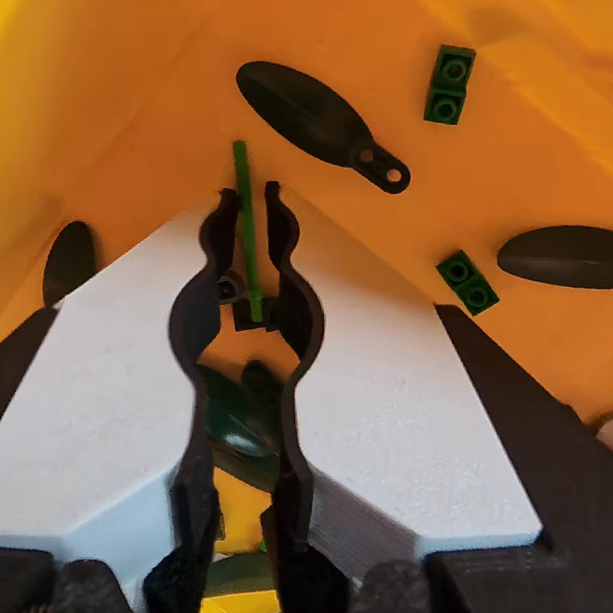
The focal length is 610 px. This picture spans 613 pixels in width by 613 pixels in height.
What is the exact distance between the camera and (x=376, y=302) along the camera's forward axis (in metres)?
0.098

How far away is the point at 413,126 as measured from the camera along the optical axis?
14.2cm

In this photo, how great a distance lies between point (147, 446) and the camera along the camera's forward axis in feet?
0.243

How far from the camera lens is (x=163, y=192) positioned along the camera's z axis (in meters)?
0.154

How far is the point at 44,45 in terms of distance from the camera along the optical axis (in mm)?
82

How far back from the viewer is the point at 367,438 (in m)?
0.077

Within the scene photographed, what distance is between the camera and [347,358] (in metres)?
0.088
